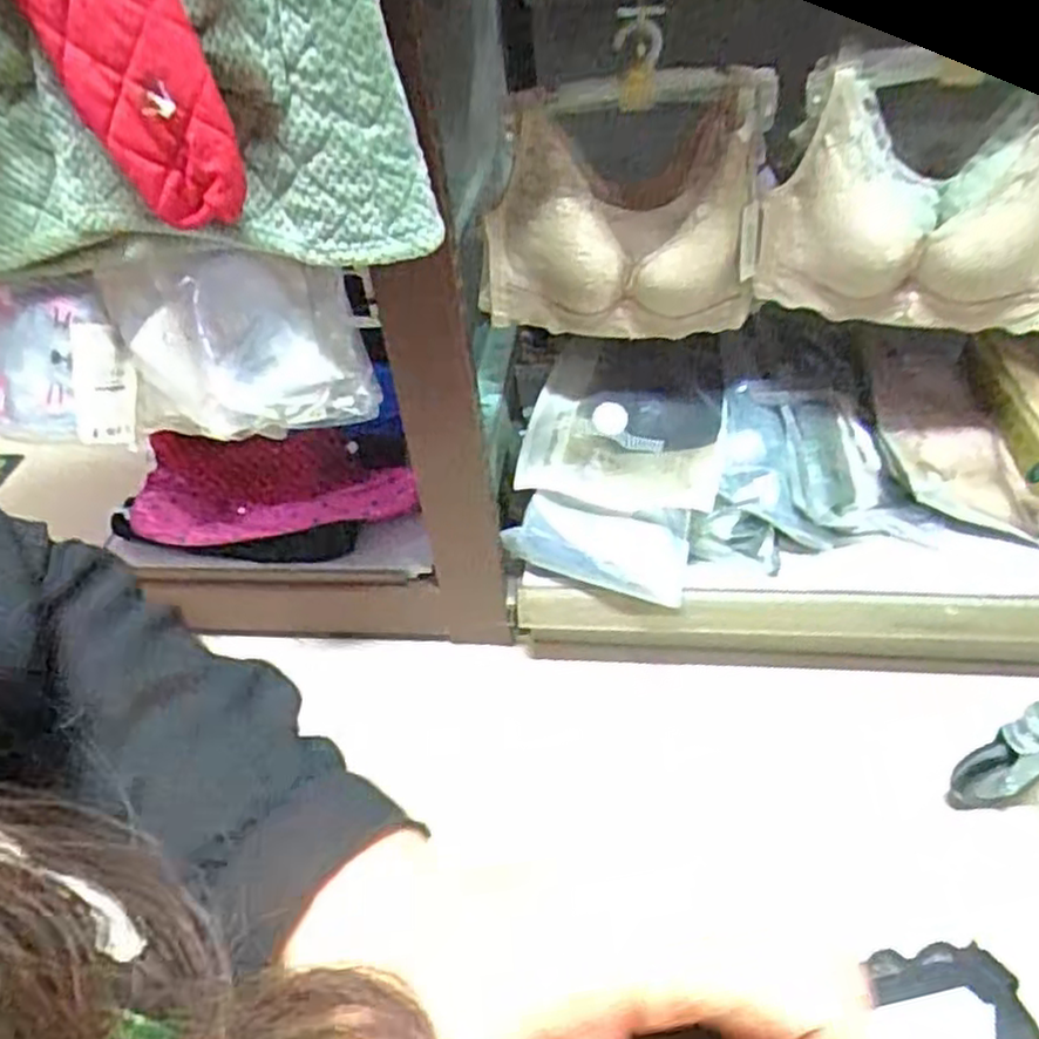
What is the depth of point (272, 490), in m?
1.097
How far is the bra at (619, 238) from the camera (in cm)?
94.2
